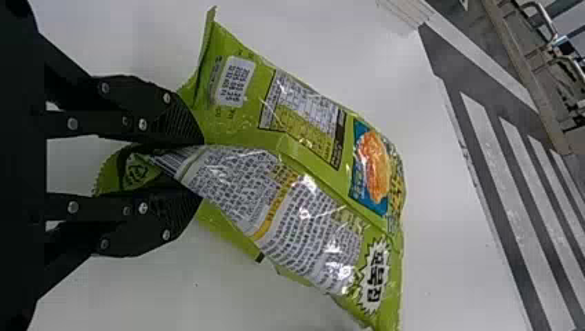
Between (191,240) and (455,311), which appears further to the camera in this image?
(455,311)

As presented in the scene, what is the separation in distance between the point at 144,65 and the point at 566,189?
5688 millimetres

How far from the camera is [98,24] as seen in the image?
224 millimetres

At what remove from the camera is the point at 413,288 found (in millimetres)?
311

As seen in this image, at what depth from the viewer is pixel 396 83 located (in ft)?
1.584

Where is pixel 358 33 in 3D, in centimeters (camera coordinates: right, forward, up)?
(9.6, 47.2, 20.7)

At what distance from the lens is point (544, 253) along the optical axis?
9.045 feet

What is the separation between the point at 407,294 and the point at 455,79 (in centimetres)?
347.0

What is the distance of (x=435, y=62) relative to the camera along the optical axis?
9.877ft

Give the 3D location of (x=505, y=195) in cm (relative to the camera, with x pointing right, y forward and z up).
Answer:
(193.1, 275.5, -28.7)

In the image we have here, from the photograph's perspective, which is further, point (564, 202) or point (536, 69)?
point (536, 69)

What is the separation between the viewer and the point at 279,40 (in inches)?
13.63

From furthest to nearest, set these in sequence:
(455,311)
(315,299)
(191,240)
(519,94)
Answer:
(519,94) > (455,311) > (315,299) > (191,240)

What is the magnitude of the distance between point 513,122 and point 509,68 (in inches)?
79.69

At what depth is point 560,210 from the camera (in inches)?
145.03

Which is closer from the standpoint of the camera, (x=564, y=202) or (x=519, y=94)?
(x=564, y=202)

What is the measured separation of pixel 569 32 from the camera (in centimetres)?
1065.7

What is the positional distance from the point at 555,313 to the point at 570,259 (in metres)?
1.148

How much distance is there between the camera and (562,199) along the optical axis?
3914 mm

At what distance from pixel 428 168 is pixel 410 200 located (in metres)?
0.085

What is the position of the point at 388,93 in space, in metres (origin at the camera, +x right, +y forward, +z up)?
(0.138, 0.453, 0.108)

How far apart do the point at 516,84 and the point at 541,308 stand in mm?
4241

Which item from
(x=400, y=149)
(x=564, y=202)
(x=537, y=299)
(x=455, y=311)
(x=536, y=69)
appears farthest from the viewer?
(x=536, y=69)
